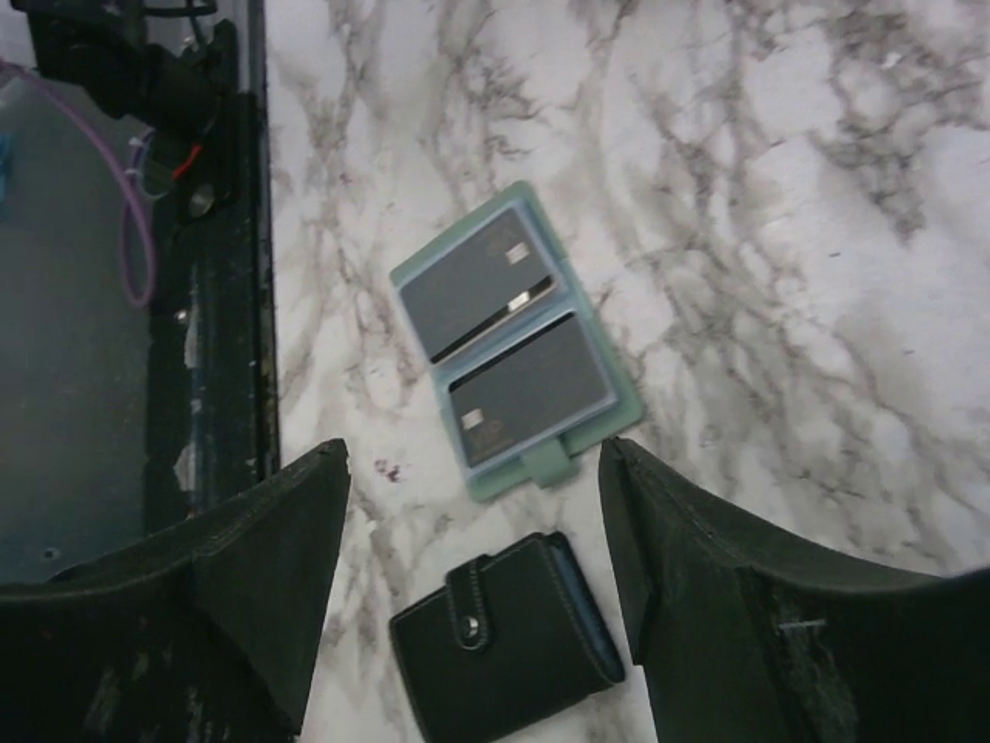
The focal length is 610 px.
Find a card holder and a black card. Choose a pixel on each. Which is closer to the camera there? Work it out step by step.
Card holder: pixel (506, 646), depth ≈ 28.3 cm
Black card: pixel (548, 380), depth ≈ 31.1 cm
Compare the depths: 28.3 < 31.1
Closer to the camera: card holder
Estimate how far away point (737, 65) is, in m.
0.311
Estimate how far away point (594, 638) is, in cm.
26.9
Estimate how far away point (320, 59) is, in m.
0.487
